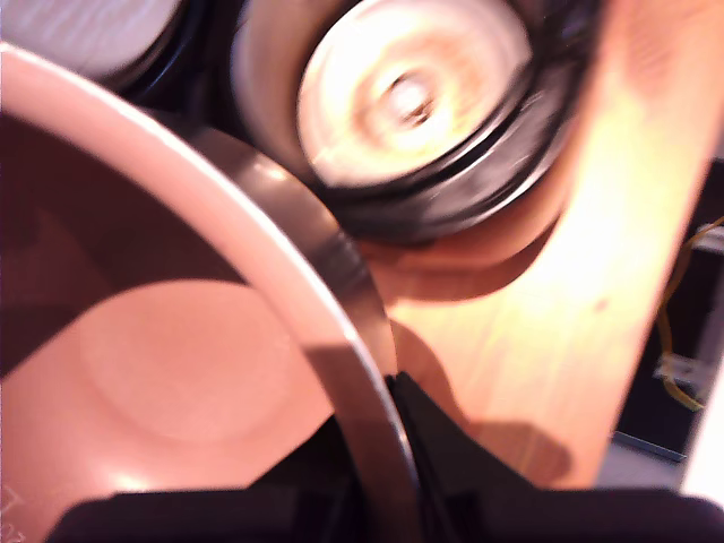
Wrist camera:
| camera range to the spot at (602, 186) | 14.5 in. |
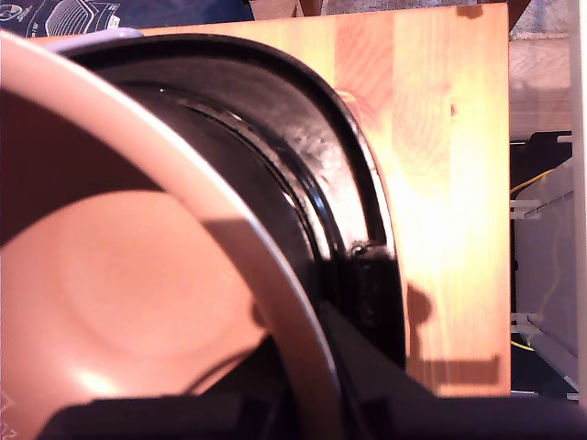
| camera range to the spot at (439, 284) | 11.5 in. |
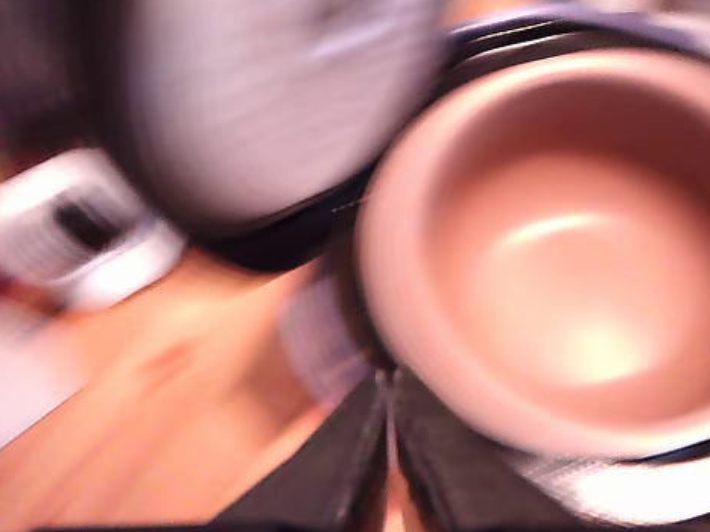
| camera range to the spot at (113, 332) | 17.9 in. |
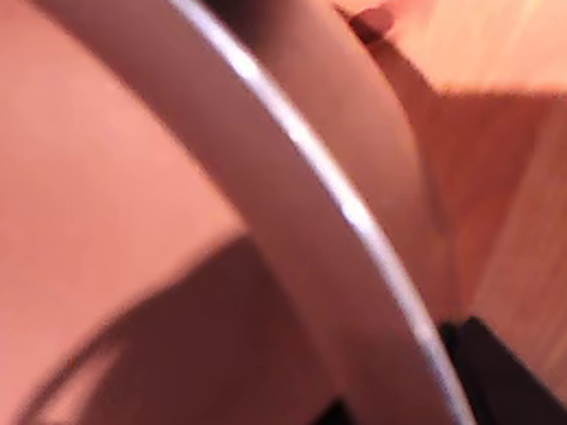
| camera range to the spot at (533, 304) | 11.6 in. |
